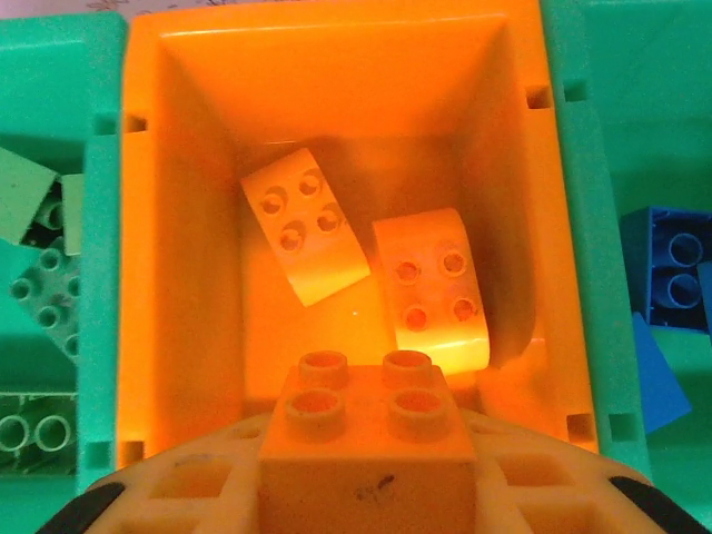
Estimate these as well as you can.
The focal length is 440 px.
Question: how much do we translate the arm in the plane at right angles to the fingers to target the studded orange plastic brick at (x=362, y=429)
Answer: 1 mm left, 19 mm up.

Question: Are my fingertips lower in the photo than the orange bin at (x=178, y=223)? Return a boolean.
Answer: True.

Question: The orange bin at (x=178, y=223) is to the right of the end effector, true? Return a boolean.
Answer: False

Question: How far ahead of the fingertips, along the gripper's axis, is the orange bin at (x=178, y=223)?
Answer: 54 mm.

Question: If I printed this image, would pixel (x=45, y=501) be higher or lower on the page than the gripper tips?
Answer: Lower.

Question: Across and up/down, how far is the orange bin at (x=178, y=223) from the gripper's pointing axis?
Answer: 55 mm left, 29 mm up.

